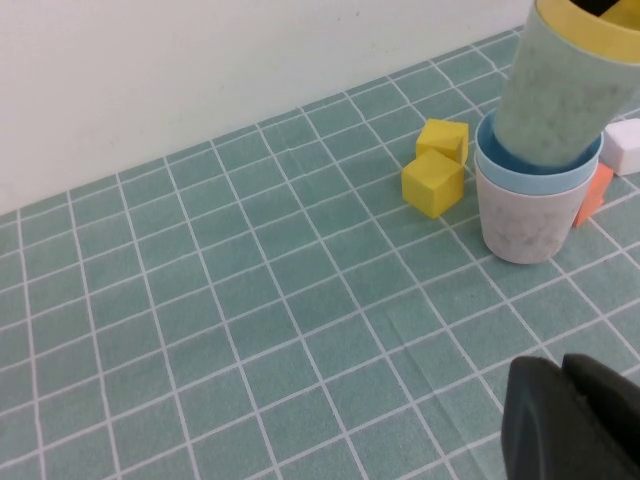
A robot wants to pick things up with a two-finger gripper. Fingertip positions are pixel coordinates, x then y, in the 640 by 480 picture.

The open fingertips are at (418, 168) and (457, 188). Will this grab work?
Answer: No

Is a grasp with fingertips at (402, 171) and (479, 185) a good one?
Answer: Yes

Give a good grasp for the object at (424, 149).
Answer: [[401, 159], [476, 198]]

